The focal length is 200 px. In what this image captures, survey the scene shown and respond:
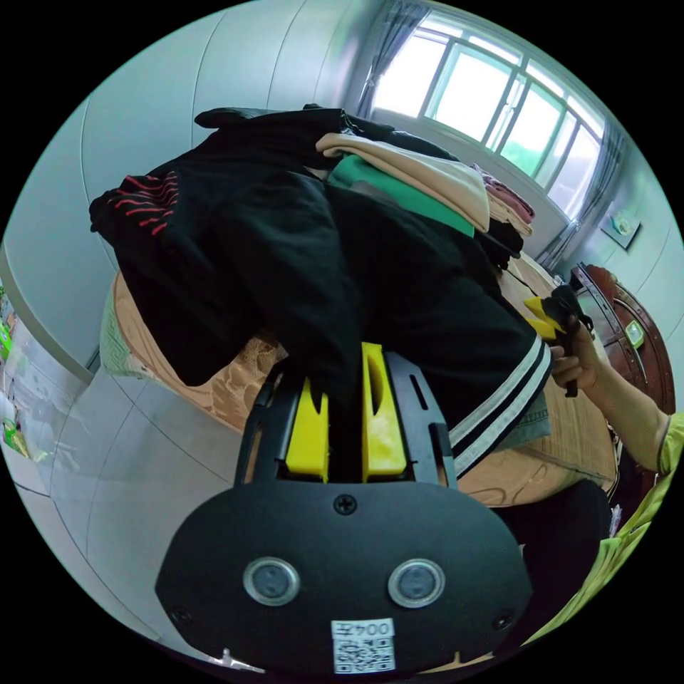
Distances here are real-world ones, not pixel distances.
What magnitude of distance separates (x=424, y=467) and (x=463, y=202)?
0.29 m

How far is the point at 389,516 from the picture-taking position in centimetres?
4.2

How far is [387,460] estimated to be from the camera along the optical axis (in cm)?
6.3

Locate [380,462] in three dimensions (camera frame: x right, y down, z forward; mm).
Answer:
(12, 39, 62)

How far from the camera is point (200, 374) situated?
5.32 inches

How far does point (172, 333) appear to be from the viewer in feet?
0.35

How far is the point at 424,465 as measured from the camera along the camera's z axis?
60mm

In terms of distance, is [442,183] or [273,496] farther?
[442,183]

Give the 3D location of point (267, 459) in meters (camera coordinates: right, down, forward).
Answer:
(-0.027, 0.039, 0.061)

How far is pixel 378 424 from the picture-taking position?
74mm

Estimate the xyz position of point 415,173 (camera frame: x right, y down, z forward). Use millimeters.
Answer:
(85, -212, 179)

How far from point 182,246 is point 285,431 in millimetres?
108

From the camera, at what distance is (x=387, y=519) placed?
41 millimetres

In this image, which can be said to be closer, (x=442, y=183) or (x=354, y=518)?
(x=354, y=518)

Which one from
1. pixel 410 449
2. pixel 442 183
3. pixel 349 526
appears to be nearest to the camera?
pixel 349 526

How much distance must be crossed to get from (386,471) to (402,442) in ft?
0.04

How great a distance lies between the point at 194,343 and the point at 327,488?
0.13 metres

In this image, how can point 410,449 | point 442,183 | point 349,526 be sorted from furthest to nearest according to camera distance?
point 442,183 > point 410,449 > point 349,526

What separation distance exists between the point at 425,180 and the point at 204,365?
303mm

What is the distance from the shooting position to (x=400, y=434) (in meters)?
0.07

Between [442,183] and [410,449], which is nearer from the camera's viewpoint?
[410,449]

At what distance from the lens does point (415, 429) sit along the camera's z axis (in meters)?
0.07

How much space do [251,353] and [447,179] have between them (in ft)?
0.98
